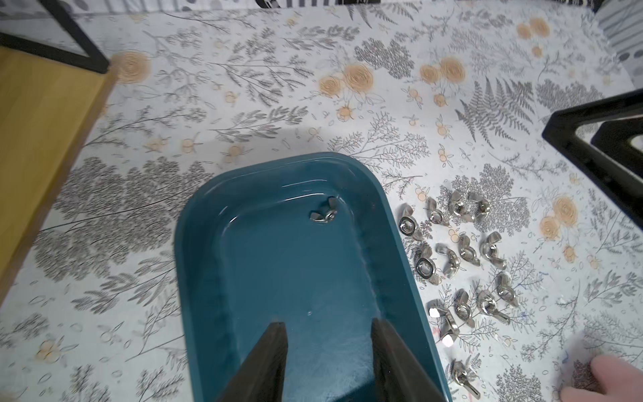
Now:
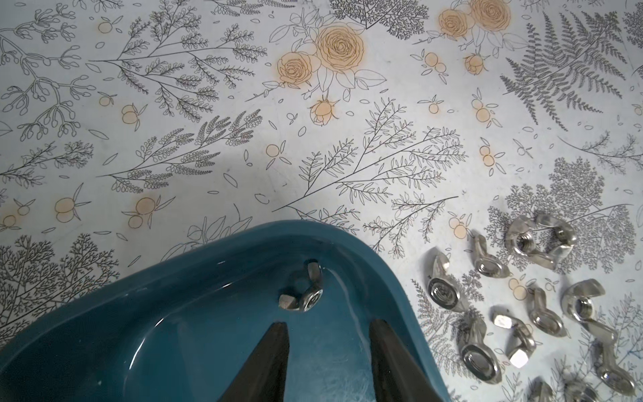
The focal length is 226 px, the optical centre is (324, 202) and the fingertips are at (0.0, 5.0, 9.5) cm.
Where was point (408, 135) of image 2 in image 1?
[395, 135]
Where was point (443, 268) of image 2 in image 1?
[409, 212]
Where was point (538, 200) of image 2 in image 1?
[471, 186]
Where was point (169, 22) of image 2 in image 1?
[257, 47]
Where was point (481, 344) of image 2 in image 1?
[427, 257]
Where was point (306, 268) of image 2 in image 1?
[328, 200]
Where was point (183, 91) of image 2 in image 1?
[262, 89]
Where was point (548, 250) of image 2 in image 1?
[474, 216]
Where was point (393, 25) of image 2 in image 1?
[391, 69]
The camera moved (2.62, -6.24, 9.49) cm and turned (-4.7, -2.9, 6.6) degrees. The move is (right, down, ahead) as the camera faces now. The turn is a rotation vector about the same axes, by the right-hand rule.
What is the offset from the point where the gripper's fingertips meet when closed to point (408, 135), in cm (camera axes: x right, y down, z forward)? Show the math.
Same point in image 1: (395, 135)
Lens distortion: small, but non-square pixels can throw off triangulation
Depth ≈ 17.5 cm
Right of the camera ≈ 6.5 cm
Down from the camera ≈ -4.9 cm
Offset = (right, down, depth) - fingertips = (6.5, -4.9, 17.5) - (0.0, 5.0, 9.5) = (6.5, -9.9, 8.0) cm
Between the fingers? no
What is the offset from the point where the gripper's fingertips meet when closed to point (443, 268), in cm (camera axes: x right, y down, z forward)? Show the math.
Same point in image 1: (409, 212)
Lens distortion: small
With the camera's turn undone = (409, 212) rotated by (4.7, 2.9, -6.6) degrees = (422, 183)
Shift in y = 183 - 268 = -85 px
Pixels from centre = 183 - 202 = -19 px
Depth = (focal length * move down - pixels from centre * move ahead) / shift = (226 * (-6.24) - (-19) * 9.49) / (-85) = (-1410.24 - (-180.31)) / (-85) = -1229.93 / (-85) = 14.5 cm
Right of the camera ≈ 7.6 cm
Down from the camera ≈ 4.0 cm
Offset = (right, down, depth) - fingertips = (7.6, 4.0, 14.5) - (0.0, 5.0, 9.5) = (7.6, -1.0, 5.0) cm
Between the fingers? no
